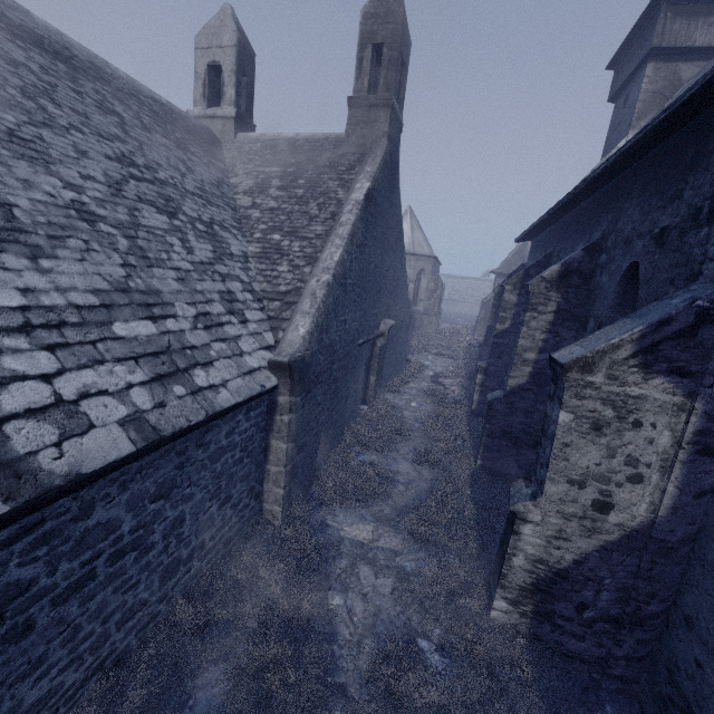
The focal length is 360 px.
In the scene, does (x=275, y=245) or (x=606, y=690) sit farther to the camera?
(x=275, y=245)

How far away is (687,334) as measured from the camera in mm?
3650

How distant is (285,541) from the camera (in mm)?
5746

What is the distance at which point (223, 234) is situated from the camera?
7707mm

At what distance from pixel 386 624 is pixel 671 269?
6003 millimetres

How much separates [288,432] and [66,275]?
143 inches

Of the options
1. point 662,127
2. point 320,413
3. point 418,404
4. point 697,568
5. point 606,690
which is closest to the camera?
point 697,568

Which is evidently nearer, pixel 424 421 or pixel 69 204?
pixel 69 204

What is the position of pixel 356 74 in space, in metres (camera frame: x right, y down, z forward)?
(-0.02, -8.19, 10.34)

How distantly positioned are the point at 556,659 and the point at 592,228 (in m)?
7.93

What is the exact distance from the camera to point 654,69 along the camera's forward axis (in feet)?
43.0

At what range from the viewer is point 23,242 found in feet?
12.2

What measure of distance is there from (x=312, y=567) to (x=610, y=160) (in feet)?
27.2

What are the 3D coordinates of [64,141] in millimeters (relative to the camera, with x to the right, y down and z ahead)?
(-4380, -3229, 5340)

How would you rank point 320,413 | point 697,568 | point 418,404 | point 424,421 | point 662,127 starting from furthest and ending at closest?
point 418,404, point 424,421, point 320,413, point 662,127, point 697,568

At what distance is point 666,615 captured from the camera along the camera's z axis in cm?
410

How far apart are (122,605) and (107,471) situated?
172cm

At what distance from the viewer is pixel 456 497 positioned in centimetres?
763

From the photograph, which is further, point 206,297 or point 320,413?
point 320,413

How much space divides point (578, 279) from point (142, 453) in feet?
27.3

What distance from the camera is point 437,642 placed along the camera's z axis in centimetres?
466

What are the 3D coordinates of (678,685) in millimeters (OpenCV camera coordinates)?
(3383, 3453, 3752)

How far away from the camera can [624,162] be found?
6.14 m
